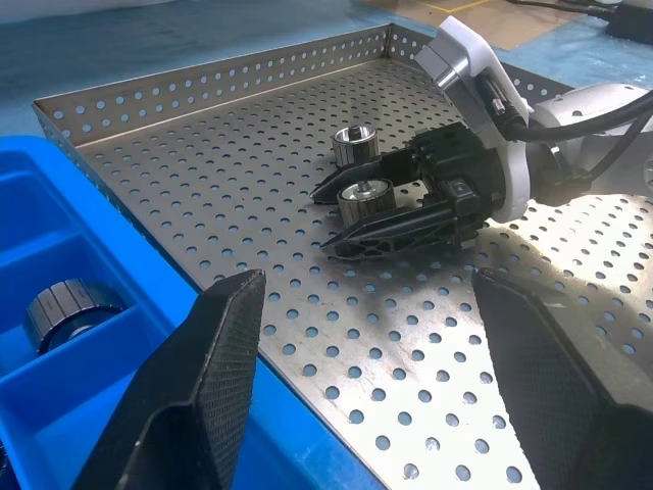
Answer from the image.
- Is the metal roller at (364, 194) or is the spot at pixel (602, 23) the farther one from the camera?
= spot at pixel (602, 23)
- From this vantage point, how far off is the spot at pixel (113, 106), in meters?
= 0.311
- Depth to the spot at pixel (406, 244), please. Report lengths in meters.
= 0.224
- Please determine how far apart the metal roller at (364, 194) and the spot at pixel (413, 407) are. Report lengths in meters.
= 0.124
